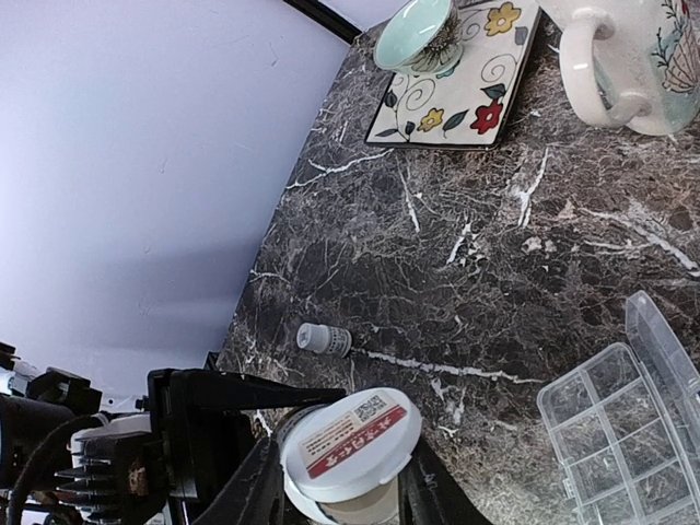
Is the point at 91,504 nearer the camera than the point at 83,357, or is it the reverse? Tell me briefly.
=> The point at 91,504, I think.
I'd like to know which is nearer the camera: the point at 615,300 or the point at 305,224. Answer in a sentence.
=> The point at 615,300 is the nearer one.
The point at 105,368 and the point at 615,300: distance? Round it. Tell me briefly.
=> About 30 inches, straight-line.
Depth to the point at 25,350, please. Round it. Answer in a sentence.
=> Its depth is about 20 inches.
Checking: how far is the point at 305,224 from the point at 91,504? Round it. Answer in a sentence.
=> The distance is about 19 inches.
